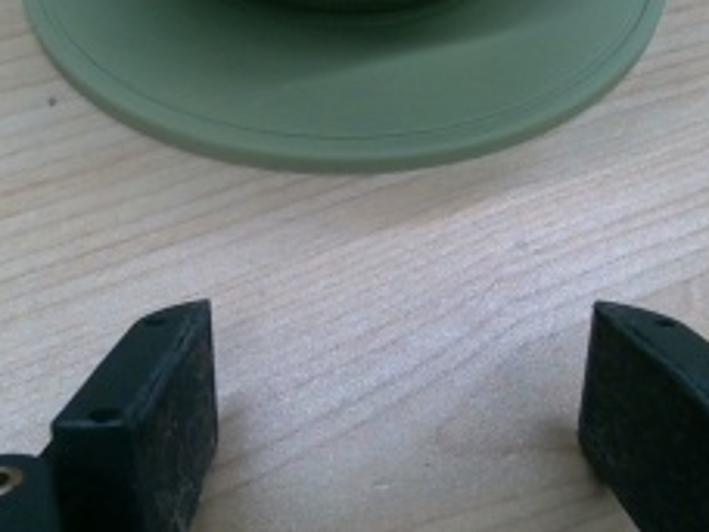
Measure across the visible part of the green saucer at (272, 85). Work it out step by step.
True span ≈ 12.9 cm
Edge pixels: (51, 56), (639, 56)
Span in the image = 639 − 51 = 588 px
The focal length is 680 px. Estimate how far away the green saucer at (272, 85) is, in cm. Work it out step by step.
Depth = focal length × true span ÷ span in the image = 680 × 12.9 ÷ 588 = 14.9 cm
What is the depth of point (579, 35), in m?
0.150
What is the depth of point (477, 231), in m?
0.128
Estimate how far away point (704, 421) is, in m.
0.068
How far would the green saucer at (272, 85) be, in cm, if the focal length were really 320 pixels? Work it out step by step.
Depth = focal length × true span ÷ span in the image = 320 × 12.9 ÷ 588 = 7.0 cm
